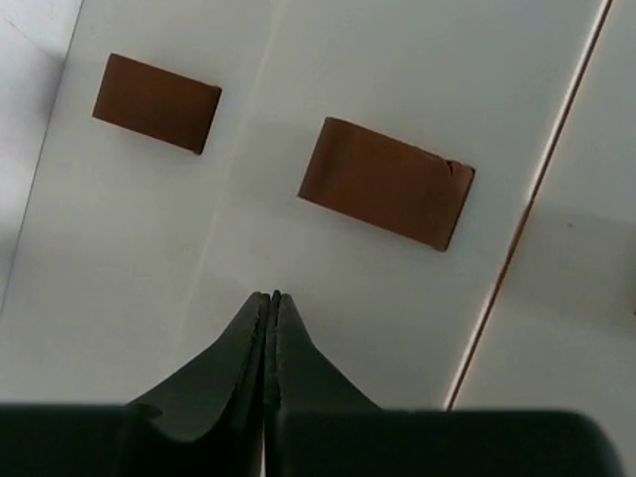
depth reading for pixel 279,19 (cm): 15.0
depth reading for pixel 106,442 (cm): 3.2
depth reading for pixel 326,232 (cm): 14.5
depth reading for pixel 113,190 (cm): 17.2
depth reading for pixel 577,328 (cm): 12.5
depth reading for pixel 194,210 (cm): 16.1
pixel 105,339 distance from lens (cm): 17.3
